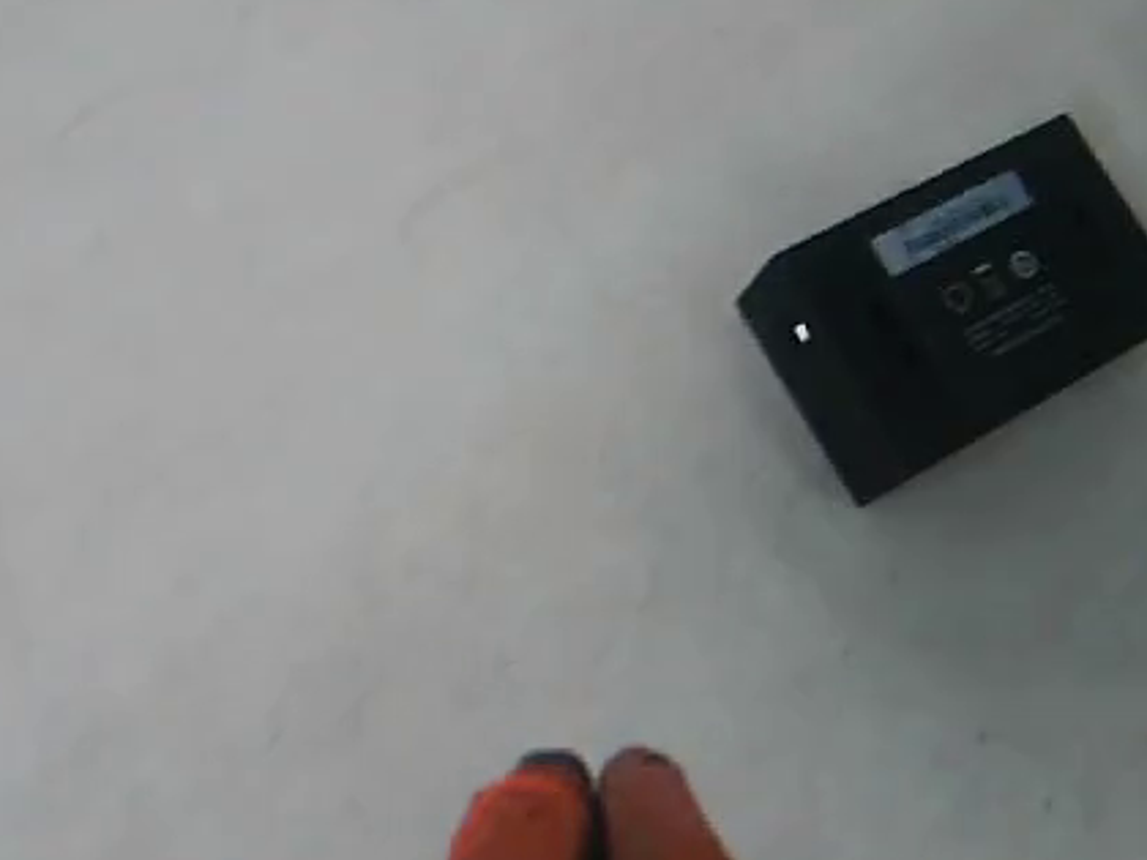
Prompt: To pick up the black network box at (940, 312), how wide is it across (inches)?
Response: 1.9 in

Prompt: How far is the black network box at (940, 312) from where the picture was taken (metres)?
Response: 0.267 m

